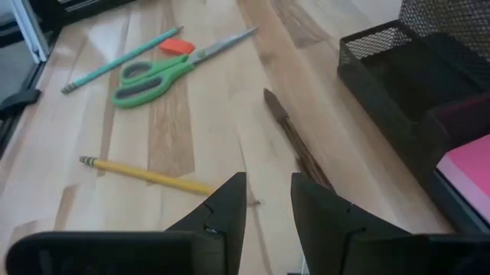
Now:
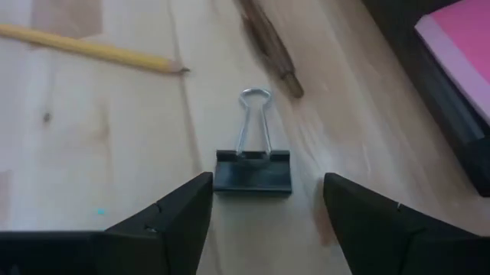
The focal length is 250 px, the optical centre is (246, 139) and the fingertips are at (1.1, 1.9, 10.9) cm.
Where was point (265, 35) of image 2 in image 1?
[310, 167]
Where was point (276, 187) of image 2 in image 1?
out of view
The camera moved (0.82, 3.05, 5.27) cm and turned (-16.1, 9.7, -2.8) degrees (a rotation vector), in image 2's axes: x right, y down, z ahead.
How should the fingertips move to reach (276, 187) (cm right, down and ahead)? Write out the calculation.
Match in image 1: out of view, so can't triangulate
Depth by eye: about 10.5 cm
Right of the camera = (x - centre x) * depth / focal length = (276 - 246) * 10.5 / 250 = 1.3 cm
Down from the camera = (y - centre y) * depth / focal length = (187 - 139) * 10.5 / 250 = 2.0 cm
Offset = (right, down, depth) - fingertips = (1.3, 2.0, 10.5) - (1.1, 1.9, 10.9) = (0.2, 0.1, -0.4) cm
Is that point where the fingertips would close? yes
